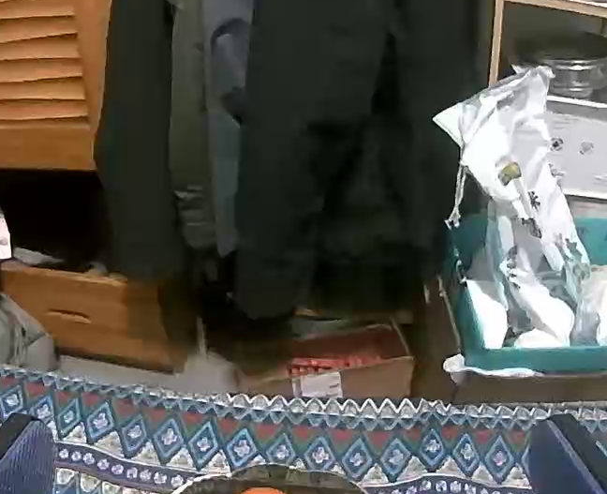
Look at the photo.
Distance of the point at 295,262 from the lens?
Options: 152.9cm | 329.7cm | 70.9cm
70.9cm
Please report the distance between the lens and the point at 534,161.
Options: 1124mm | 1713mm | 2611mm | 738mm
738mm
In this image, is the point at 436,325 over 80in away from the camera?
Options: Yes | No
No
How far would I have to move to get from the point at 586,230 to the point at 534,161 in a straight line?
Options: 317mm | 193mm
193mm
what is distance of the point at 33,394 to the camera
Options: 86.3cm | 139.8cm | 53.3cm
53.3cm
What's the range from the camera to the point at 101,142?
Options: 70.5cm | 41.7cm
70.5cm
